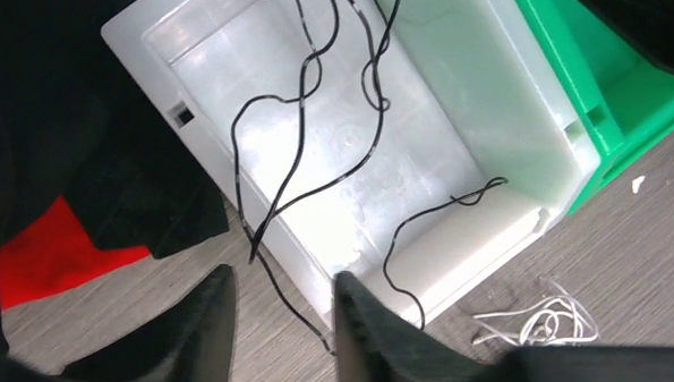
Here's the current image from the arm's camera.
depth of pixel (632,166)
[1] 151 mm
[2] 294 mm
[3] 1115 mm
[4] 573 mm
2
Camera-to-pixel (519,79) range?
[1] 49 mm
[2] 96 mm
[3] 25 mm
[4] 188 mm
4
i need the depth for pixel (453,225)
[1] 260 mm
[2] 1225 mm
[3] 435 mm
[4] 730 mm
1
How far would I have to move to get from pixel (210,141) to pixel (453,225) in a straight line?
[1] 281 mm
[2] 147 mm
2
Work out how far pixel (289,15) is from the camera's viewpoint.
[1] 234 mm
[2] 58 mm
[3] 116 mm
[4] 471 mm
1
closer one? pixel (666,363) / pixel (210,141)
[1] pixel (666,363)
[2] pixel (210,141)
1
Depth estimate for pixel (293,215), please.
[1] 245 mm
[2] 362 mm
1
